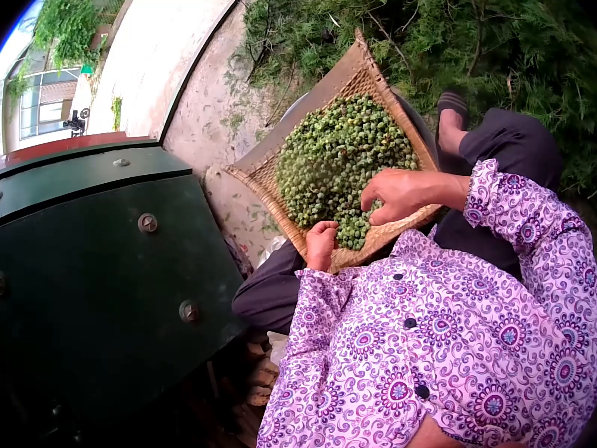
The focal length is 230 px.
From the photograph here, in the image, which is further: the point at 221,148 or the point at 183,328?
the point at 221,148

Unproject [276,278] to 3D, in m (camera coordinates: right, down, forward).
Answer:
(-0.056, 0.138, 0.564)

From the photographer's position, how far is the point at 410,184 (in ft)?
0.82

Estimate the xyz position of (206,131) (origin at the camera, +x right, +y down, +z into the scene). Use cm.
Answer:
(-44.2, -43.9, 97.4)

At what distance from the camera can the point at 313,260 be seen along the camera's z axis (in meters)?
0.47

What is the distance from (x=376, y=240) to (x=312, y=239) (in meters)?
0.15

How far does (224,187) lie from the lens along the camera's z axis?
100.3cm

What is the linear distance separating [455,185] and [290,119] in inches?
20.05

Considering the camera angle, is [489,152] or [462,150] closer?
[489,152]

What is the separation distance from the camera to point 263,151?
64.6 cm

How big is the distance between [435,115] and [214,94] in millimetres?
907

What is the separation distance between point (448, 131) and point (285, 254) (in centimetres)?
54.2

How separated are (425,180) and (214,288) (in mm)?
907

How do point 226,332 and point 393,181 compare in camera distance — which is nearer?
point 393,181

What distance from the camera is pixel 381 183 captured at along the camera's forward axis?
0.29 meters

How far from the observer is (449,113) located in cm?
45.1

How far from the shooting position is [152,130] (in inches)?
46.77

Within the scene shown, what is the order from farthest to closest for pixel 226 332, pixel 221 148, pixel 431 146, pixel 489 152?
pixel 221 148, pixel 226 332, pixel 431 146, pixel 489 152

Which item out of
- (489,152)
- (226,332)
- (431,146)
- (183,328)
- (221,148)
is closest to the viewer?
(489,152)

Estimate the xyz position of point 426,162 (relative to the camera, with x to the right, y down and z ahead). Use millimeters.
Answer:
(254, -122, 394)

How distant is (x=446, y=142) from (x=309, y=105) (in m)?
0.37

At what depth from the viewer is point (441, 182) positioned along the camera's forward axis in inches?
8.88

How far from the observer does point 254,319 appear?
0.51 metres
